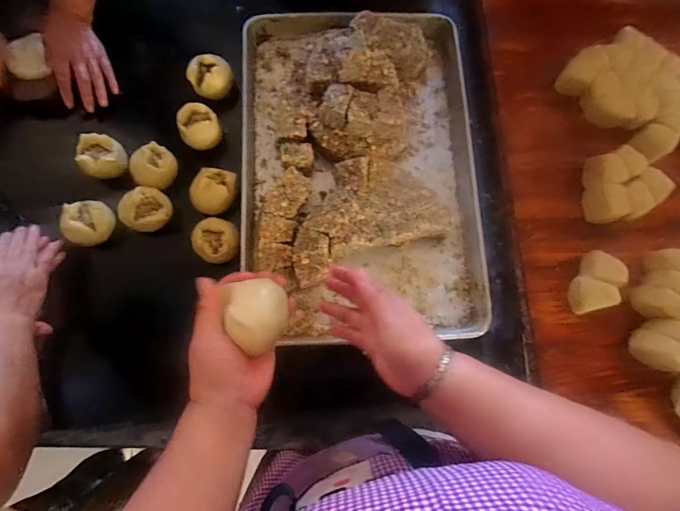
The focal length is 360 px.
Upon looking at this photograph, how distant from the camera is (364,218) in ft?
1.934

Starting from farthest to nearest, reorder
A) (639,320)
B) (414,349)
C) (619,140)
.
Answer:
(619,140), (639,320), (414,349)

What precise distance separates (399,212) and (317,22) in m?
0.418

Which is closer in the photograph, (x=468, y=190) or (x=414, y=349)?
(x=414, y=349)

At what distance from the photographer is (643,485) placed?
264 mm

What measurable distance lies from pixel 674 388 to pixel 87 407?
94.2cm

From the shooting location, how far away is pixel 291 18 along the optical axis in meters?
0.678

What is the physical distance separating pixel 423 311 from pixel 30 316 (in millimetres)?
600

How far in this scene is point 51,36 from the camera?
0.600 m

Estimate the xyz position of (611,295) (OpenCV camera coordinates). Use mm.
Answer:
(425, 62, 569)

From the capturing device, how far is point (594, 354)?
1.949 feet

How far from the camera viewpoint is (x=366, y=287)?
343 mm

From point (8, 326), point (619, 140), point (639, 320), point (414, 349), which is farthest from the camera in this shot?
point (619, 140)

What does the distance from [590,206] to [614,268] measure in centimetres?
11.9

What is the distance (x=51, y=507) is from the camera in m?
0.742

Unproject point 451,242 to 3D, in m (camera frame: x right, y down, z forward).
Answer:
(0.201, -0.025, 0.646)

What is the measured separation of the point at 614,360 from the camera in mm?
589

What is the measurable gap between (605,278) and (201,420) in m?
0.607

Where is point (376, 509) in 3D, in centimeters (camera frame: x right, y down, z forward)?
(2.5, 17.6, 25.0)

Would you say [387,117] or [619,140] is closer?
[387,117]

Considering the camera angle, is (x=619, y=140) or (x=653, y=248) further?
(x=619, y=140)

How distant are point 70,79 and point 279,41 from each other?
1.270 feet

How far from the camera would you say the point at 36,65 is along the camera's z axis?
24.94 inches
